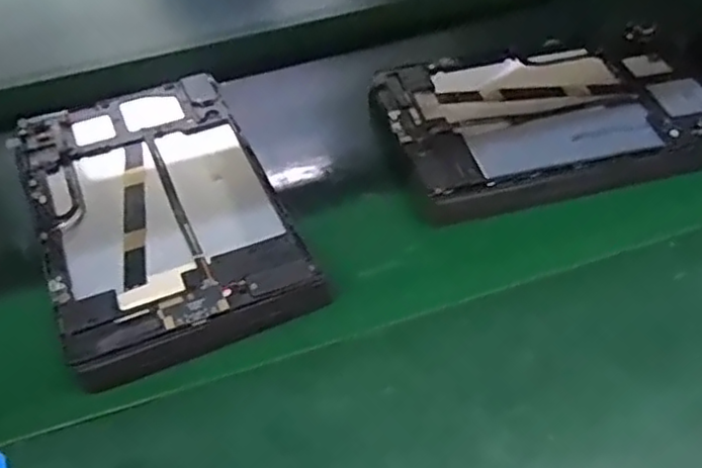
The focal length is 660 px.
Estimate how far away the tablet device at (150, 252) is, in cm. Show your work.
Edge pixels: (118, 97), (205, 354)
Real span ≈ 18.3 cm
Span in the image = √((205 - 118)² + (354 - 97)²) = 271 px
Distance from the camera = focal length × real span / span in the image = 660 × 18.3 / 271 = 44.6 cm
